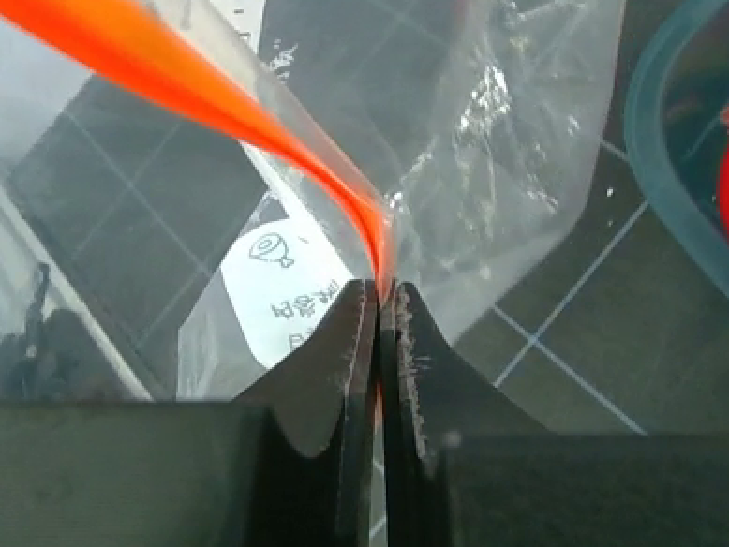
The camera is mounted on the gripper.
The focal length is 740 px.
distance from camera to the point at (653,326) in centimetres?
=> about 36.4 centimetres
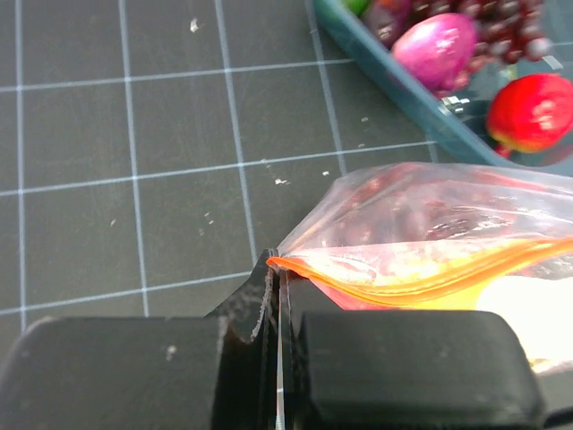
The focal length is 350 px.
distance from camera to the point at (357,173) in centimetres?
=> about 35.7 centimetres
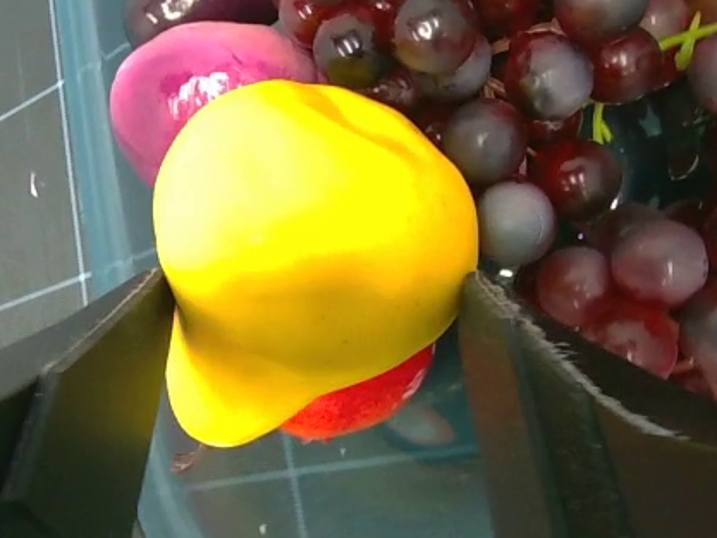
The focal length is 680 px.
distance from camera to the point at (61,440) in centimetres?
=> about 8.7 centimetres
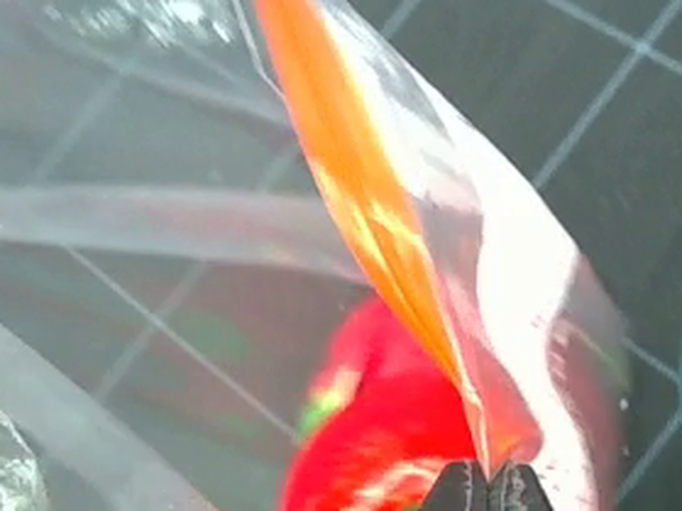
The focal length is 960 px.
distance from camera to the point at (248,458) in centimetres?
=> about 40.3 centimetres
